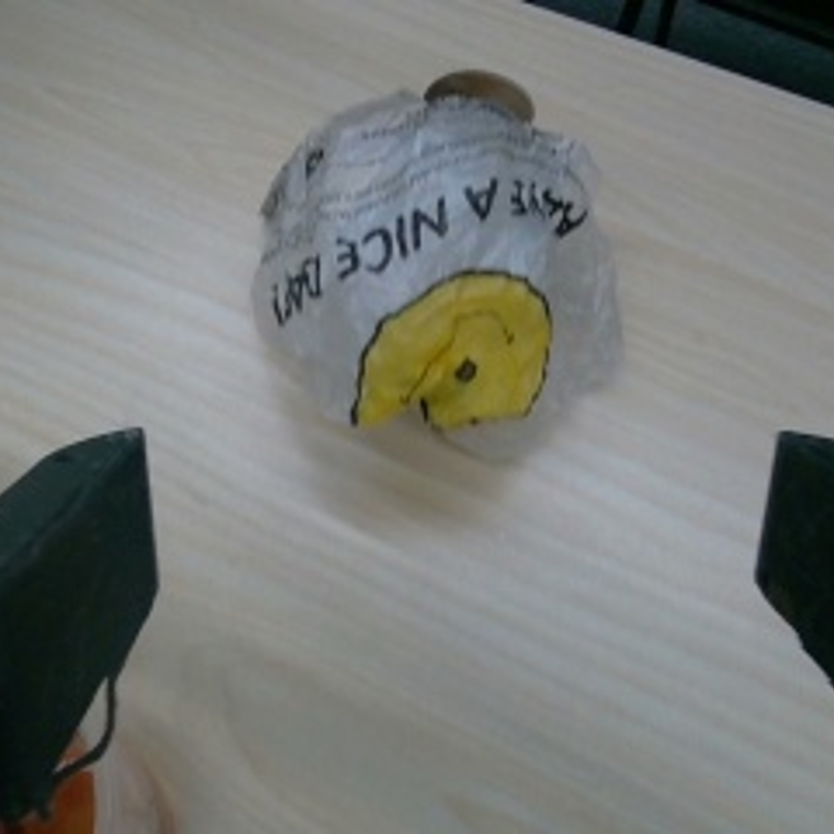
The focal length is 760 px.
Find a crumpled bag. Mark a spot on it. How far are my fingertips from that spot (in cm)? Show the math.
Where the fingertips would meet: pixel (447, 460), depth ≈ 11.2 cm
Crumpled bag: pixel (443, 276), depth ≈ 20.5 cm
Ahead = object depth - fingertip depth = 20.5 - 11.2 = 9.3 cm
Right of the fingertips ≈ 0.6 cm
Down from the fingertips ≈ -4.5 cm
Straight-line distance = sqrt(ahead^2 + right^2 + down^2) = sqrt(9.3^2 + 0.6^2 + (-4.5)^2) = 10.3 cm
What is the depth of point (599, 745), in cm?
20.9
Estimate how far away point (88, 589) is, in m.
0.078
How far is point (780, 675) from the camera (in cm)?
22.1
